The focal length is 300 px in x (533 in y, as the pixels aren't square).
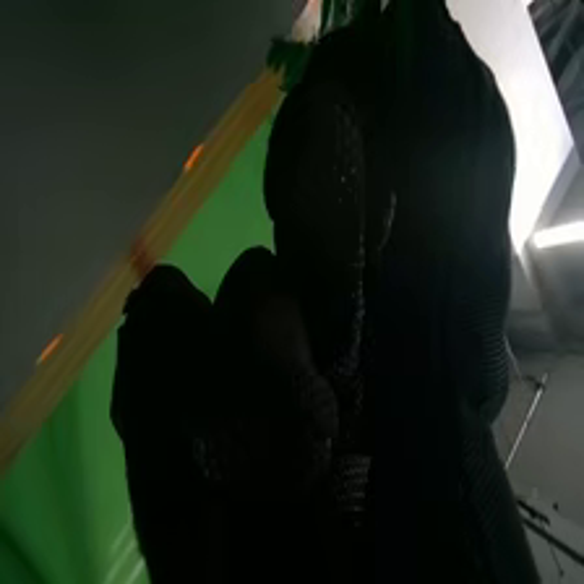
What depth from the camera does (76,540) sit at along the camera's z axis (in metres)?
1.181

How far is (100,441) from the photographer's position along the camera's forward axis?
1181 millimetres

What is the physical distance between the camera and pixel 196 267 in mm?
1256

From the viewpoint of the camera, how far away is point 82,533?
1183mm

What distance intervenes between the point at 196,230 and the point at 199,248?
4.6 centimetres

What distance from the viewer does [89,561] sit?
1.192 m

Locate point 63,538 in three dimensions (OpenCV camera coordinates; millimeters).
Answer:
(-926, 561, 1171)

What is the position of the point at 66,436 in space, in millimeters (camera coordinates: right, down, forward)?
(-903, 326, 1153)

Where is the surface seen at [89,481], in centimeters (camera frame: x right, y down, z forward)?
(-82.9, 43.5, 118.0)

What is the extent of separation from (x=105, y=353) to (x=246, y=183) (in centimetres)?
70.2

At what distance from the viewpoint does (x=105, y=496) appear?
47.03 inches

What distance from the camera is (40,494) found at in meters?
1.143

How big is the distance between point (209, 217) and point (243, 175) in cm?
18.6

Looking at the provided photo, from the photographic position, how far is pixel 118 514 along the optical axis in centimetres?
120.6

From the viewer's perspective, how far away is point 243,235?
1316 mm

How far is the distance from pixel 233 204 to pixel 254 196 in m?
0.097
